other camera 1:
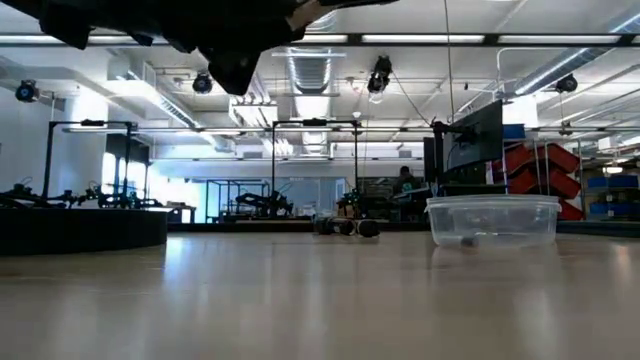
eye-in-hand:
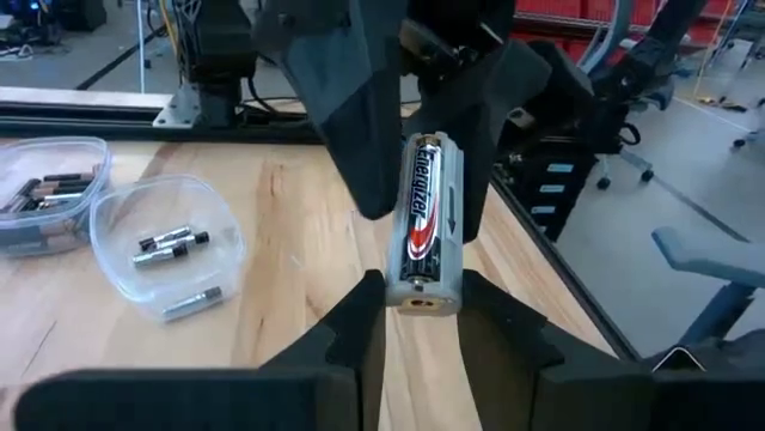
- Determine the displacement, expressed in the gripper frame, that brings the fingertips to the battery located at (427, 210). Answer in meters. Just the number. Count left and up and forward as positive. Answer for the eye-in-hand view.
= -0.001, 0.021, 0.006
